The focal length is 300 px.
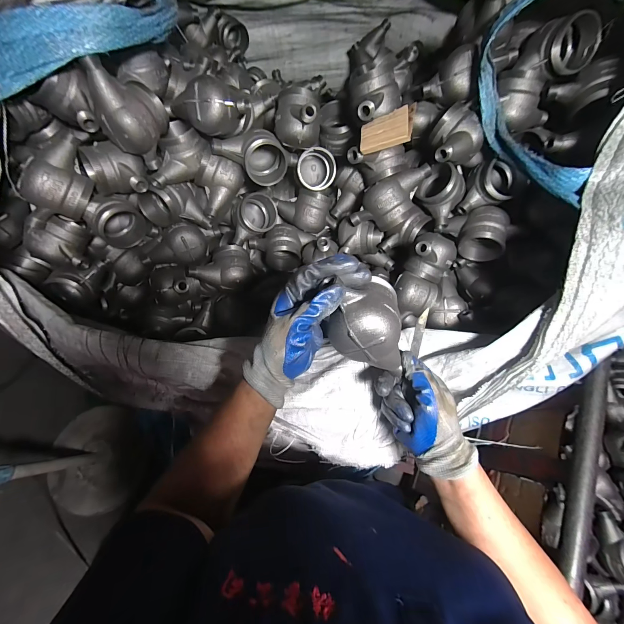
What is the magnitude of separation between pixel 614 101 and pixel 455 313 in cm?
36.4

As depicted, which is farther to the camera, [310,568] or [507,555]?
[507,555]

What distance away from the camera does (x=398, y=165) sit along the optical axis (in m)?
0.528

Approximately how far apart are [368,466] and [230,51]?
40.19 inches

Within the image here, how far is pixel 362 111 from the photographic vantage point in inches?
18.38

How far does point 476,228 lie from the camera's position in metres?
0.542

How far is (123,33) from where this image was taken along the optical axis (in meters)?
0.398

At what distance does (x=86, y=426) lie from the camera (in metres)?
1.125

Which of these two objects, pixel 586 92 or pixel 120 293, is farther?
pixel 120 293

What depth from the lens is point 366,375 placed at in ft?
1.446

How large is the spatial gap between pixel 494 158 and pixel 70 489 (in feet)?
5.211

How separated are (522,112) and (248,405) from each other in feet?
2.084

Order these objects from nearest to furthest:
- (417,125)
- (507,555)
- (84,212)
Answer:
(507,555)
(84,212)
(417,125)

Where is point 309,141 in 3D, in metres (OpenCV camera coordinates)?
(-0.004, -0.318, 0.551)

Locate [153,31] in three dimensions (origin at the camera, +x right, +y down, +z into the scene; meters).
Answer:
(-0.229, -0.406, 0.429)

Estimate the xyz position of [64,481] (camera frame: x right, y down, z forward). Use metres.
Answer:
(-0.896, 0.616, 1.071)

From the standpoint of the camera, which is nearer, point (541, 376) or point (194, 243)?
point (541, 376)

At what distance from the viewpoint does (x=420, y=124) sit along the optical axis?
0.575 m

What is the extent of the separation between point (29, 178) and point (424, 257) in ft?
2.133

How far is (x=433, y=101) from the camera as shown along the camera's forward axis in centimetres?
56.4

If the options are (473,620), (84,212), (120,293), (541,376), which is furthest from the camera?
(120,293)

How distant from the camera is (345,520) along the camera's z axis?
25.1cm

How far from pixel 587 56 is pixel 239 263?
679 mm
